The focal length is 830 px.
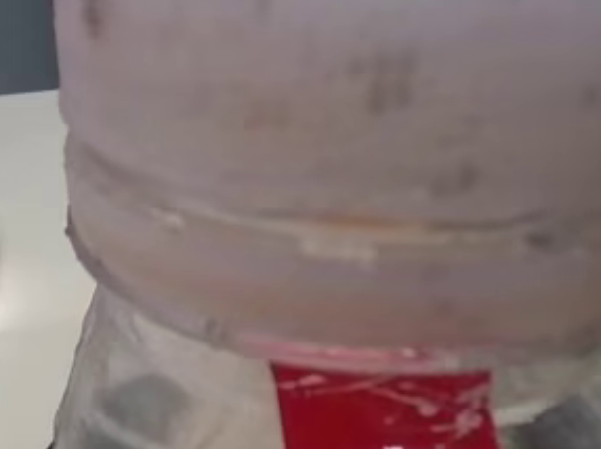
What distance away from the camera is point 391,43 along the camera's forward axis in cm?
6.0

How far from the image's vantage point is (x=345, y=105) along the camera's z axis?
0.208ft

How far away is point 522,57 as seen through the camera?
0.063 m

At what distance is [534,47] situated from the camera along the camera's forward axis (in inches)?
2.45

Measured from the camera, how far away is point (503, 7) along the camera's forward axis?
0.197 feet

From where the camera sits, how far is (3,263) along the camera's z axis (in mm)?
358
